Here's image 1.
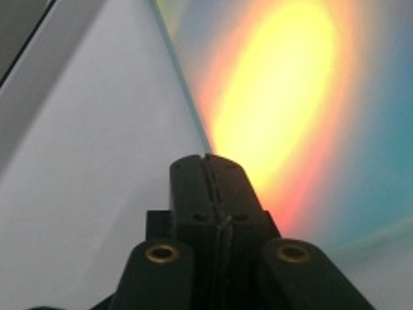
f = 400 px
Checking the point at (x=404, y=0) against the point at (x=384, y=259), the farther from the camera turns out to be the point at (x=404, y=0).
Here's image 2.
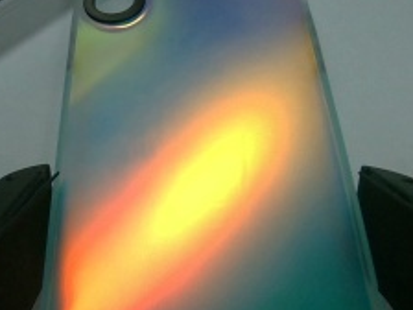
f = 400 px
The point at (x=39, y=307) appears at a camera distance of 7.6 centimetres.
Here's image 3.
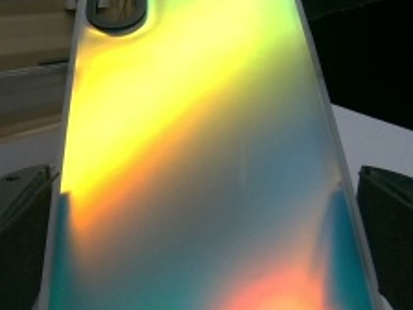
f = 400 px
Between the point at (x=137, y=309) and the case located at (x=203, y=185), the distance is 2.8 centimetres.
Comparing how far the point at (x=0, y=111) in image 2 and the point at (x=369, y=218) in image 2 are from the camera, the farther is the point at (x=0, y=111) in image 2.
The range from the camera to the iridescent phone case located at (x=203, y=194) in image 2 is 8.8 centimetres.
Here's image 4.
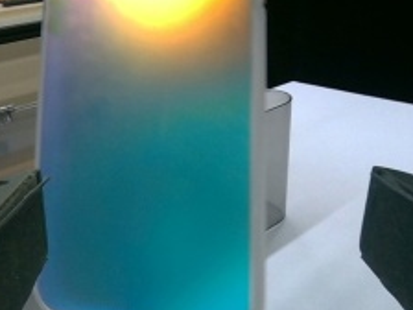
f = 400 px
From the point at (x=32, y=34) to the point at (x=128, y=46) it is 105.6 centimetres.
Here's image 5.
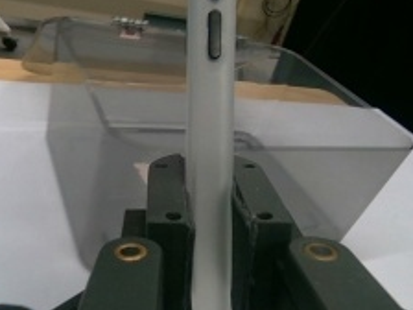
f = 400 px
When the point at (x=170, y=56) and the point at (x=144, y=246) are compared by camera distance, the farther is the point at (x=170, y=56).
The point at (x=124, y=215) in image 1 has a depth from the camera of 11.9 centimetres.
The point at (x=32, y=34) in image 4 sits 104.8 centimetres from the camera.
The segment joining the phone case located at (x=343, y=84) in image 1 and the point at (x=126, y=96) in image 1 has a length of 6.8 centimetres.
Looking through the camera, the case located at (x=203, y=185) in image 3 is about 8.5 centimetres away.
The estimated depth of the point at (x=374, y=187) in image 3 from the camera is 8.7 centimetres.
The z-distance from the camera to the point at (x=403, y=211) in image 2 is 7.9 centimetres.
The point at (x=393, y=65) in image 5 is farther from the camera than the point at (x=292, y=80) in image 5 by 107.4 centimetres.
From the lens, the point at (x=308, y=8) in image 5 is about 144.9 centimetres away.
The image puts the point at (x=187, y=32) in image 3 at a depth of 11.0 centimetres.
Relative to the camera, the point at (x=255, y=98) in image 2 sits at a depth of 10.0 centimetres.
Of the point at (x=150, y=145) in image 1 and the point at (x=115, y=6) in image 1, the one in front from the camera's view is the point at (x=150, y=145) in image 1.
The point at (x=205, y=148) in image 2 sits 9.3 centimetres from the camera.
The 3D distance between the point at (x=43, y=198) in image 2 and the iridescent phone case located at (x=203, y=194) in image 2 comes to 3.4 centimetres.
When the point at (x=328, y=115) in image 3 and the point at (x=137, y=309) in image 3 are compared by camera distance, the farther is the point at (x=328, y=115) in image 3.
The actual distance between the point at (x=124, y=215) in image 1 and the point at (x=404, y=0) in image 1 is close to 10.9 centimetres.
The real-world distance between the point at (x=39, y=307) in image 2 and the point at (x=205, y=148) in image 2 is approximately 4.9 centimetres.
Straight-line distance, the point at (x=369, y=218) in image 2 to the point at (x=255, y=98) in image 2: 3.7 centimetres.
